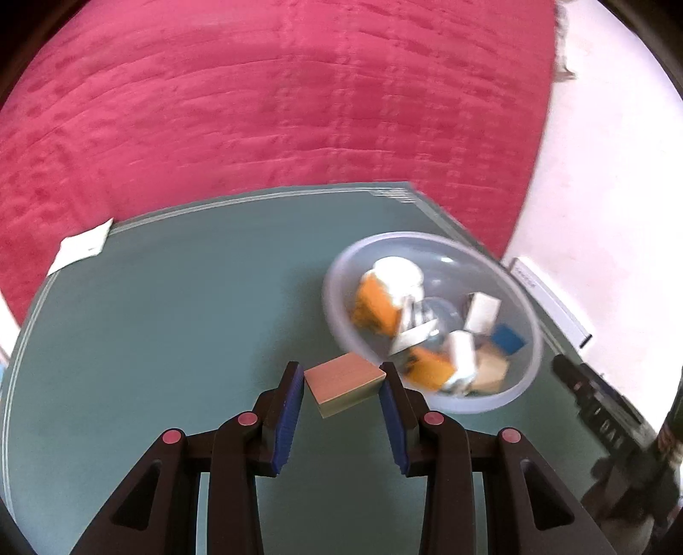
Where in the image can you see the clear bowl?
[341,273]

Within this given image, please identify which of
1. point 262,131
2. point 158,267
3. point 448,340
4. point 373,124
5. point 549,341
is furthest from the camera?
point 373,124

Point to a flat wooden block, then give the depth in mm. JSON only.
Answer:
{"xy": [344, 380], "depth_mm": 108}

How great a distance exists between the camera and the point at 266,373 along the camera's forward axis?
0.660 ft

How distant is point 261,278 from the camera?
0.28m

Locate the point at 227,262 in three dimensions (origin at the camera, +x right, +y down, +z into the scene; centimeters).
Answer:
(-13.9, -4.4, 29.4)

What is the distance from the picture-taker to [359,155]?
1.536 feet

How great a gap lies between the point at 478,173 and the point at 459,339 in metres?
0.58

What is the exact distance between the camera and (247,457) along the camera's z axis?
6.1cm

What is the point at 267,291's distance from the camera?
0.874 ft

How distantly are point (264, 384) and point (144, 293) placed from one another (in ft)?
0.64

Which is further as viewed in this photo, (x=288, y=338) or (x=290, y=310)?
(x=290, y=310)

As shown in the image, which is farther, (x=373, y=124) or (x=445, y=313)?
(x=373, y=124)

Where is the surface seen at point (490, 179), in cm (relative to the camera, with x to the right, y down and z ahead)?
(41.1, -33.5, 59.1)

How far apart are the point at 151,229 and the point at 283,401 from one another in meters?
0.42

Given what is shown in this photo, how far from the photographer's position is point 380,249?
29.2 centimetres

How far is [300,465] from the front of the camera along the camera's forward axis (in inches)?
5.95

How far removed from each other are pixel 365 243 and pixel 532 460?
10.06 inches

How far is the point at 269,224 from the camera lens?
36.0 cm
